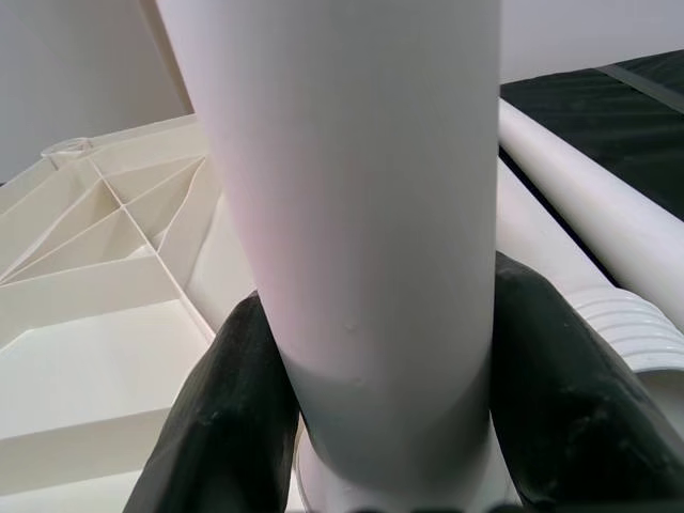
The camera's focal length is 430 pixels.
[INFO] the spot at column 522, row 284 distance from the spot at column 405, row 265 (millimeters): 26
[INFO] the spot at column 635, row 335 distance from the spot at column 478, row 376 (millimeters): 93
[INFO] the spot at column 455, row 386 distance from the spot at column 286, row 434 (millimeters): 27
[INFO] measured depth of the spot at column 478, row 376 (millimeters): 64
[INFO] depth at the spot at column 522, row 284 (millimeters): 68
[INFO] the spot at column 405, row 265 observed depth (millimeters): 53
